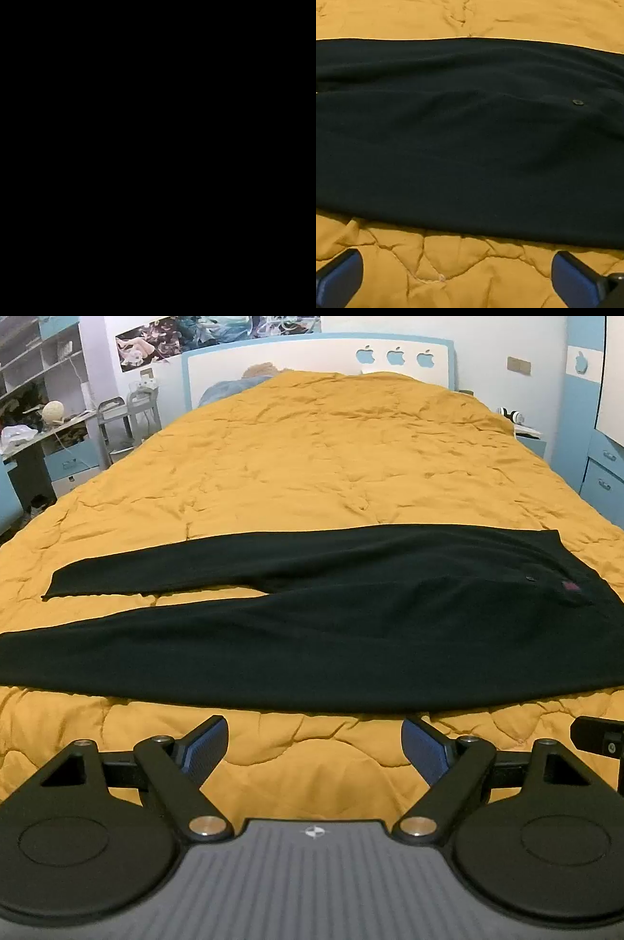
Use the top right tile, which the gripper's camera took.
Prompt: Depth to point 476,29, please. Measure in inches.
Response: Around 24.0 in.

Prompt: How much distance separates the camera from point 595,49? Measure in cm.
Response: 54.2 cm from the camera.

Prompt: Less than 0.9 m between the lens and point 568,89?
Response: Yes.

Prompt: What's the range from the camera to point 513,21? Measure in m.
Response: 0.629 m, roughly.

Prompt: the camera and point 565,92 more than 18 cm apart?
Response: Yes.

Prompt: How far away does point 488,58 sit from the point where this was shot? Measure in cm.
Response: 52.6 cm, roughly.

